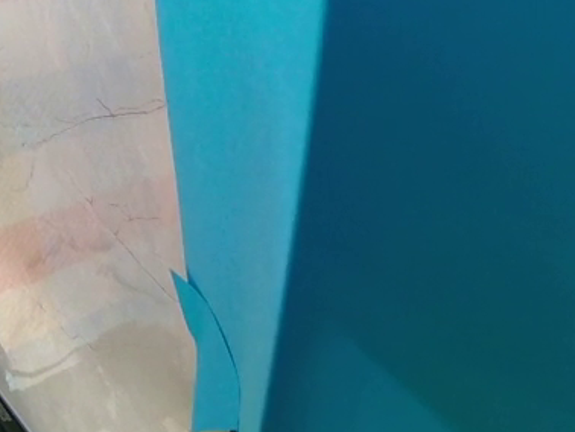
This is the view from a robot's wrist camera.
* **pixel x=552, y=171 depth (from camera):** 7 centimetres
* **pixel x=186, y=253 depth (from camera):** 14 centimetres
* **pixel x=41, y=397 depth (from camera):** 33 centimetres
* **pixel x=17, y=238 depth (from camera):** 25 centimetres
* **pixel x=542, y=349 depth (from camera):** 7 centimetres
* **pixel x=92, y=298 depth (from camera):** 21 centimetres
